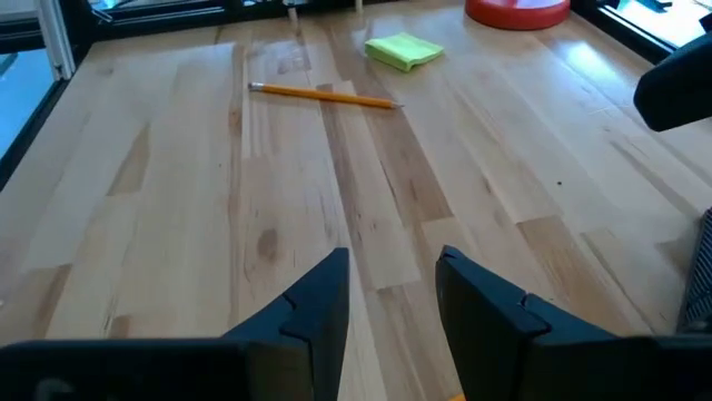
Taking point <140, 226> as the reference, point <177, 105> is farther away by 0.116 m.
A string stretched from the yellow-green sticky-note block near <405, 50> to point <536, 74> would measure 0.163 m.
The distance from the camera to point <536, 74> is 0.439 m.
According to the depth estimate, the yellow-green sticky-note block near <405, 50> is 0.462 m from the camera.
